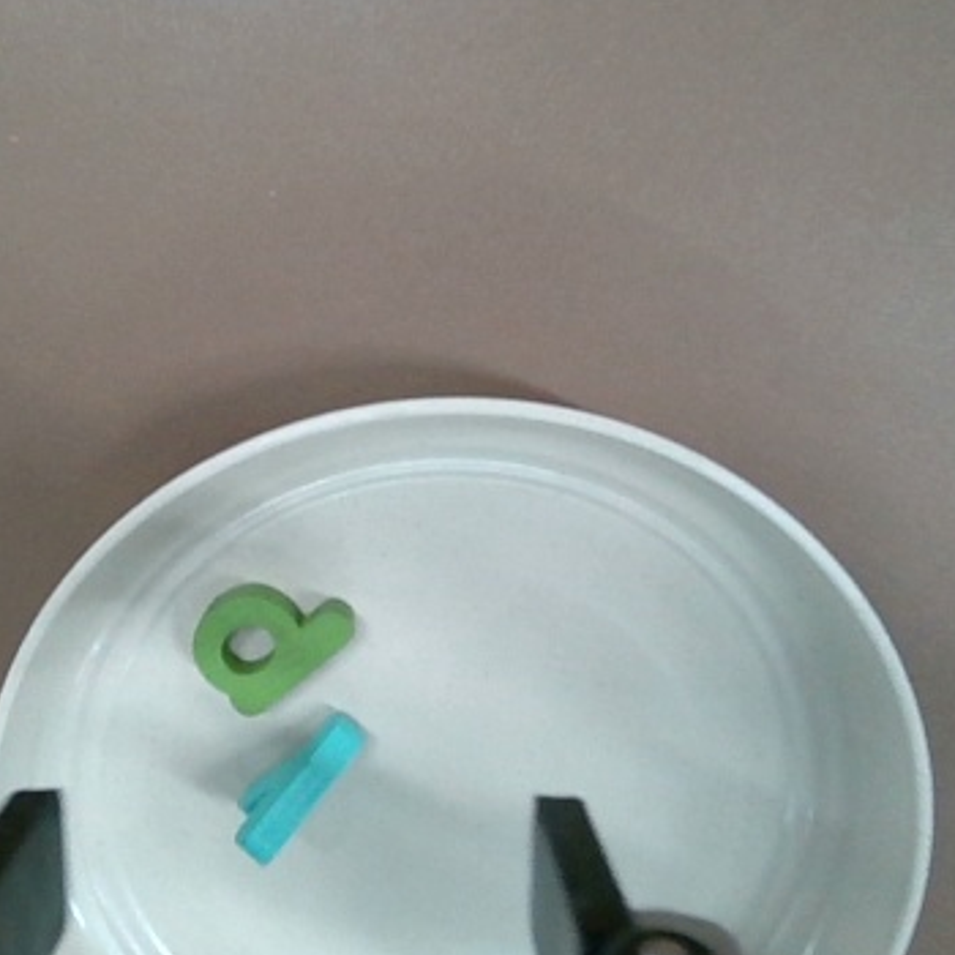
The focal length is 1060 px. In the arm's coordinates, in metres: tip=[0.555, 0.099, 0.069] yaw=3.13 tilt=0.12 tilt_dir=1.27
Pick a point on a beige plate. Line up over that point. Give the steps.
Beige plate: at (724, 618)
Going straight down, the gripper lands at: (331, 667)
Gap right in the picture ≈ 0.083 m
Gap up in the picture ≈ 0.011 m
Picture right, in the arm's axes = (cos(yaw), sin(yaw)) = (cos(3.13), sin(3.13)) = (-1.000, 0.012)
Picture up, in the arm's axes = (-sin(yaw), cos(yaw)) = (-0.012, -1.000)
Move = gap right × picture right + gap up × picture up = 0.083 × (-1.000, 0.012) + 0.011 × (-0.012, -1.000) = (-0.083, -0.010) m
Goal = tip + move = (0.555, 0.099) + (-0.083, -0.010) = (0.472, 0.089) m
Length of the move = √((-0.083)² + (-0.010)²) = 0.084 m
Lined up before moving (within 0.02 m)? 0.084 ≥ 0.02, so no
